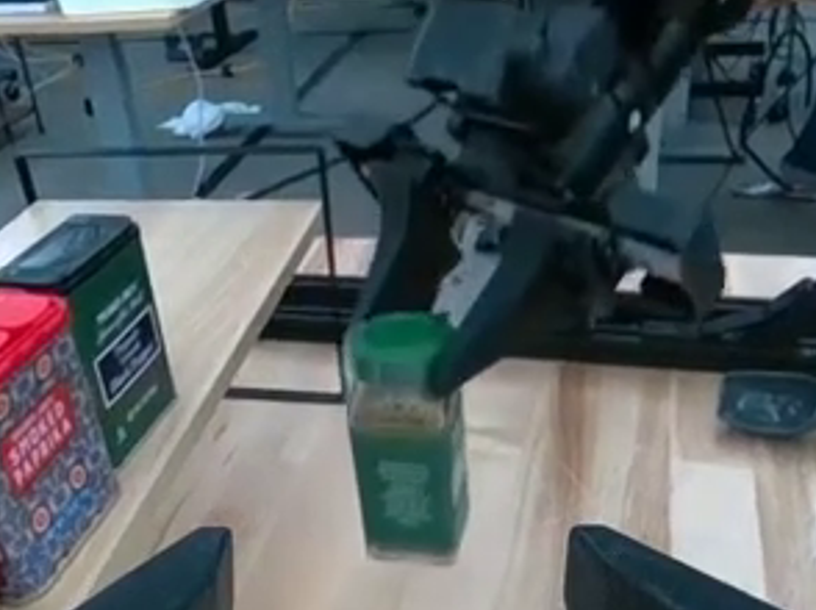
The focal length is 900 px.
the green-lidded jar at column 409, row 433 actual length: 108 millimetres
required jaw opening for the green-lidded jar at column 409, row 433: 45 millimetres
